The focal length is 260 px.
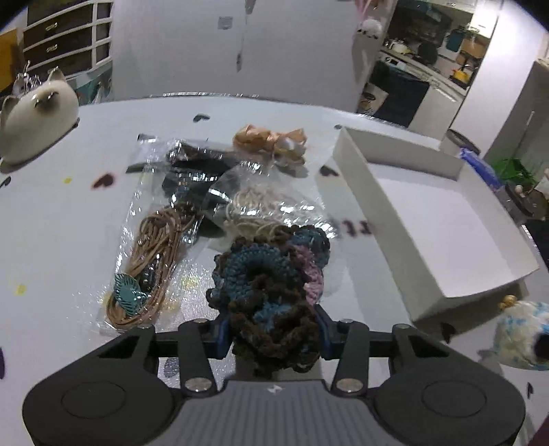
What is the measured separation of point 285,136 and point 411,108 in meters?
1.305

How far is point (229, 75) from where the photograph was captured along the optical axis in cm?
88.7

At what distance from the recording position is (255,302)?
122mm

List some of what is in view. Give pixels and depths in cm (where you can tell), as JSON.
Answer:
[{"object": "cat-shaped ornament", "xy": [34, 116]}, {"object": "peach ribbon scrunchie", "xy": [268, 141], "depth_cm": 31.1}]

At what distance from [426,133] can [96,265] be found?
2.464m

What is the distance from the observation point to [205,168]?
9.09 inches

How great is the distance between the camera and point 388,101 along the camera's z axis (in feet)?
3.557

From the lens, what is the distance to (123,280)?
6.73 inches

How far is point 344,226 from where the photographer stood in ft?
0.909

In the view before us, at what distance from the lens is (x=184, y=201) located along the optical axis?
220mm

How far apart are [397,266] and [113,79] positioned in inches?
48.74

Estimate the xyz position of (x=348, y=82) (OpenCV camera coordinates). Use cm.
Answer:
(34.6, -78.1, 96.4)

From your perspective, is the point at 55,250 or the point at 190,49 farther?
the point at 190,49

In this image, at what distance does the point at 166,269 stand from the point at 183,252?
0.024 m

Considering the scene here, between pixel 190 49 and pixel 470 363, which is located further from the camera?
pixel 190 49

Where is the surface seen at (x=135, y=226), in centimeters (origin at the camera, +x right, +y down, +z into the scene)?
(-13.5, -2.4, 22.5)

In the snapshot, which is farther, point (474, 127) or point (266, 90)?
point (474, 127)

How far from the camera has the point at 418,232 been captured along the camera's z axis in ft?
0.973
